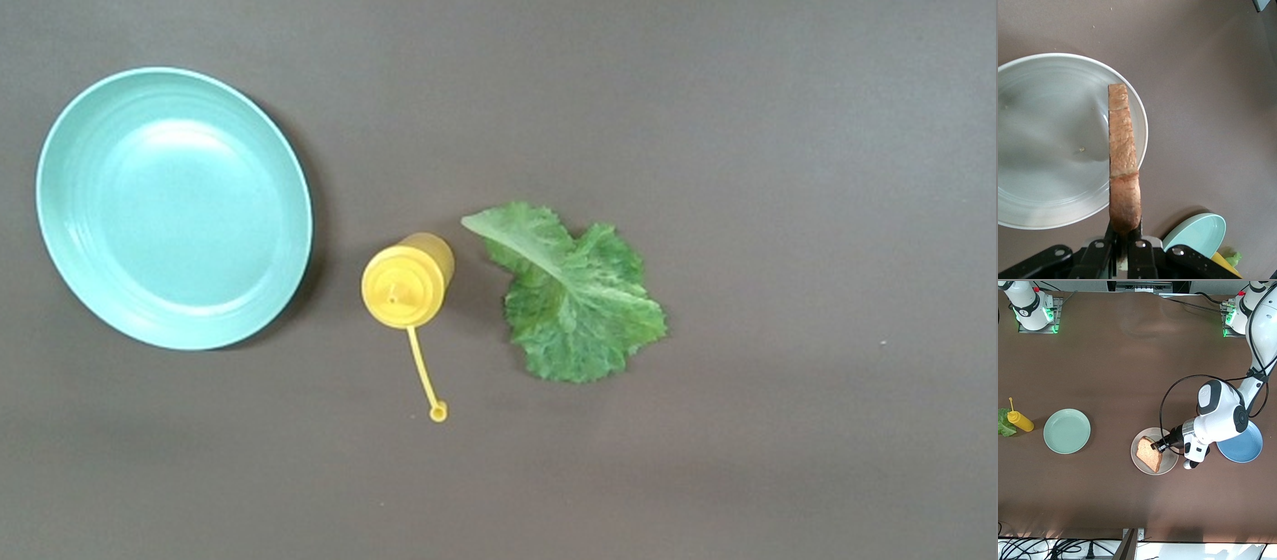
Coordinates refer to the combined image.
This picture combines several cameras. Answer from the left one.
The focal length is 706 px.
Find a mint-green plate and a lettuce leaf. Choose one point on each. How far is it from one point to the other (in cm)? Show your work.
Mint-green plate: at (175, 208), depth ≈ 52.5 cm
Lettuce leaf: at (575, 289), depth ≈ 52.4 cm
Difference in the image plane ≈ 30.6 cm
Depth difference = 52.5 - 52.4 = 0.1 cm
Total distance = √(difference in the image plane² + depth difference²) = √(30.6² + 0.1²) = 30.6 cm
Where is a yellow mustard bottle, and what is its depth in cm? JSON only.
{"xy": [405, 282], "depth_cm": 39.1}
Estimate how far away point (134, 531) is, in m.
0.60
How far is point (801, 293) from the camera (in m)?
0.54
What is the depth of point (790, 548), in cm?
60.3
